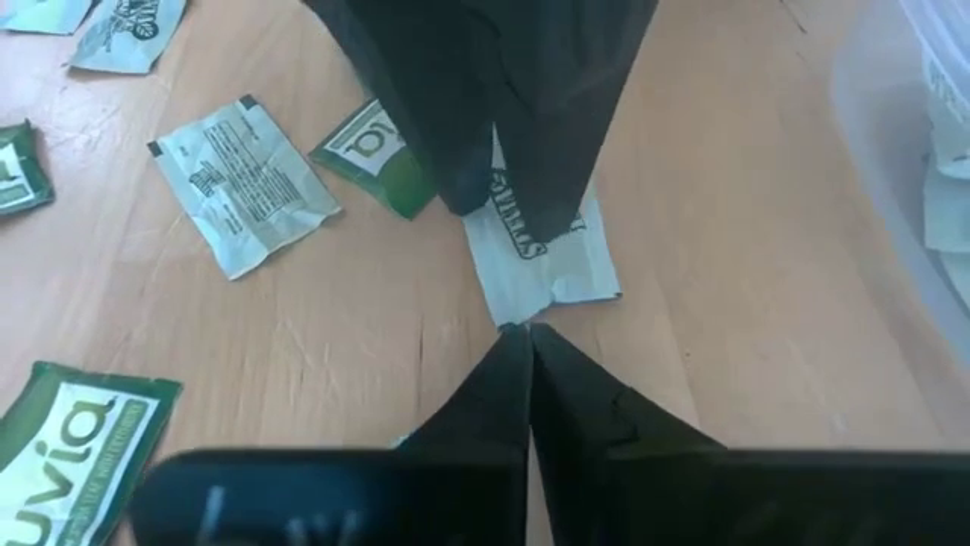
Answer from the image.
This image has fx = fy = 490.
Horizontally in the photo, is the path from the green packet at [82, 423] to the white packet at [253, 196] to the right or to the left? right
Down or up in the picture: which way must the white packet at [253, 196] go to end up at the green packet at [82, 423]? down
